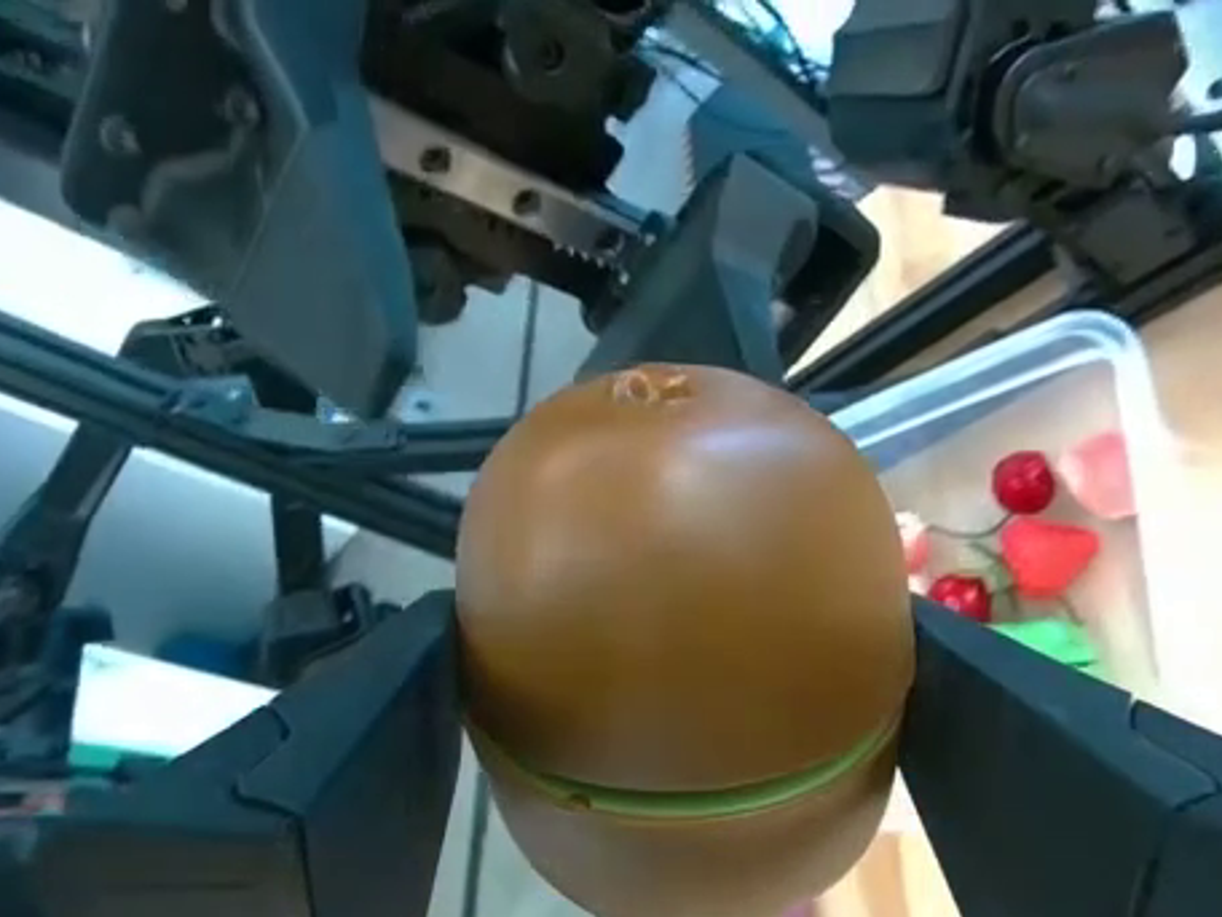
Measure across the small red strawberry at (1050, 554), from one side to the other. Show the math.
Physical size ≈ 2.7 cm
Opposite edges: (1050, 524), (1050, 596)
Size in the image = 596 − 524 = 72 px
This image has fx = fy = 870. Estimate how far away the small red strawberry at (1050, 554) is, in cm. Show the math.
Distance = focal length × physical size ÷ size in the image = 870 × 2.7 ÷ 72 = 32.6 cm
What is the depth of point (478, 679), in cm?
8.8
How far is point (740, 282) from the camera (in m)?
0.15
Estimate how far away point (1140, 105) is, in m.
0.27
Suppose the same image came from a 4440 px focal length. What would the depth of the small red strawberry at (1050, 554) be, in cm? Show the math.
Distance = focal length × physical size ÷ size in the image = 4440 × 2.7 ÷ 72 = 166.5 cm
